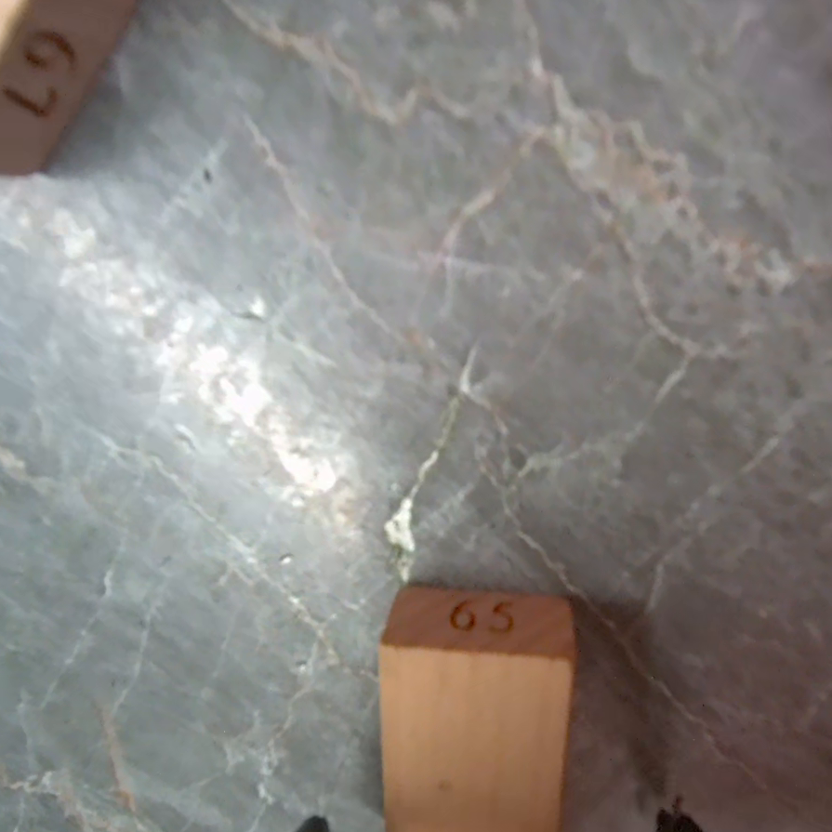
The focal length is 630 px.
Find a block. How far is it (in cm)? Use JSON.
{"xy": [477, 650], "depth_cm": 7.9}
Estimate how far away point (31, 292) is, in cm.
8.2
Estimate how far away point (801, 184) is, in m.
0.07
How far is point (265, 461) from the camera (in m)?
0.09
